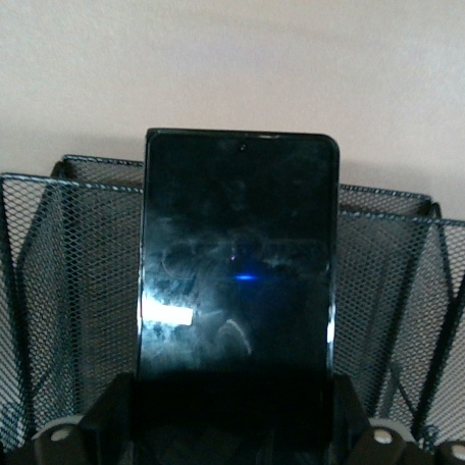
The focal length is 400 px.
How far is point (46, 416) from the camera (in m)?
0.255
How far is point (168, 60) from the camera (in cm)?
22.9
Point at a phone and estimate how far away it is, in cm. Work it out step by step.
Location: (236, 298)
Edge pixels: (234, 375), (241, 131)
Size in pixels = sqrt((241 - 234)^2 + (375 - 131)^2) = 244 px
Physical size: about 9.4 cm
Depth = focal length * physical size / size in pixels = 400 * 9.4 / 244 = 15.4 cm
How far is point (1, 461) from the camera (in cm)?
10.4
